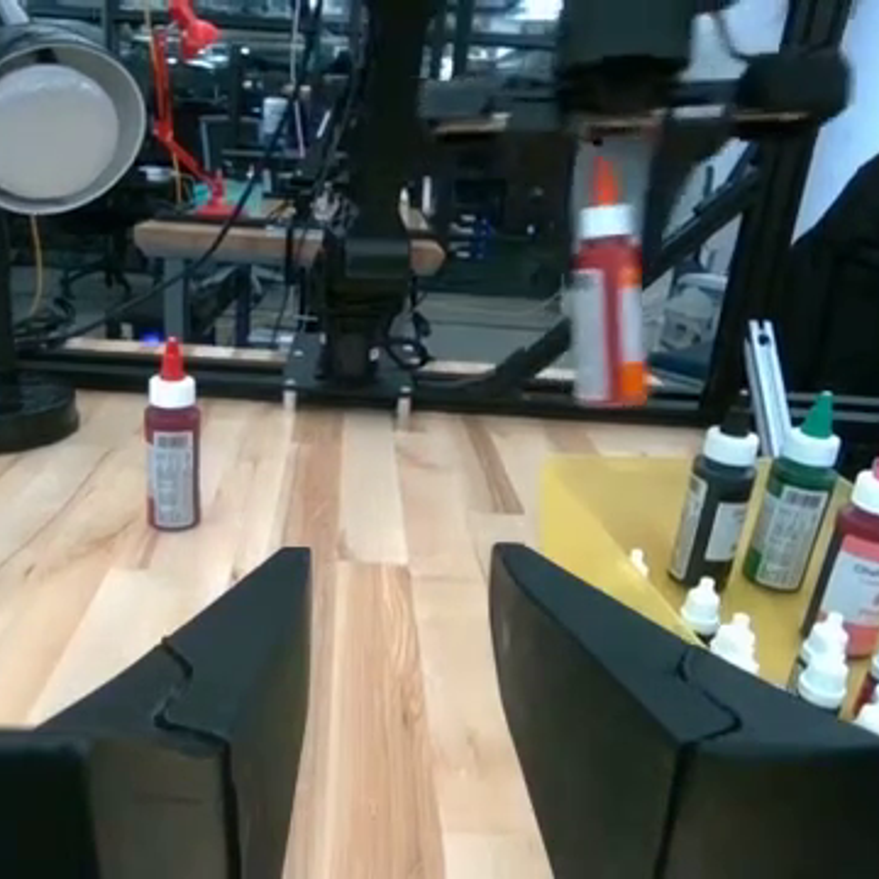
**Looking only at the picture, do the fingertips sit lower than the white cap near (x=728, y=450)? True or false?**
true

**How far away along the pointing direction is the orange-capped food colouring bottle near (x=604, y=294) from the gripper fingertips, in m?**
~0.291m

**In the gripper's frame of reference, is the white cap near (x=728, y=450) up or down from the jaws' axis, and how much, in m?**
0.100m down

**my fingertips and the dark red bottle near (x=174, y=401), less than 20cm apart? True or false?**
false

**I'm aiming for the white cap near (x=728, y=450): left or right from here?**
right

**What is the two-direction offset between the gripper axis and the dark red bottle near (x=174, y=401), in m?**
0.109m left; 0.083m down

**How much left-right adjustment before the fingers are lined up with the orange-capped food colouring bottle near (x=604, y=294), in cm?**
11.9cm right

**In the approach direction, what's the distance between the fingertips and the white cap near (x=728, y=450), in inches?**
~12.9in

